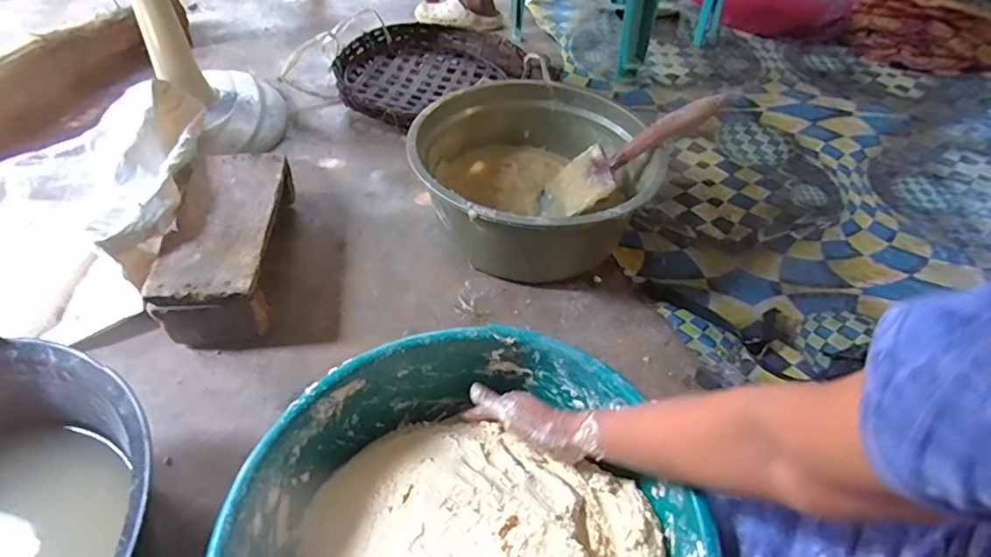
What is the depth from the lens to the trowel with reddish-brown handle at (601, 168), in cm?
93.8
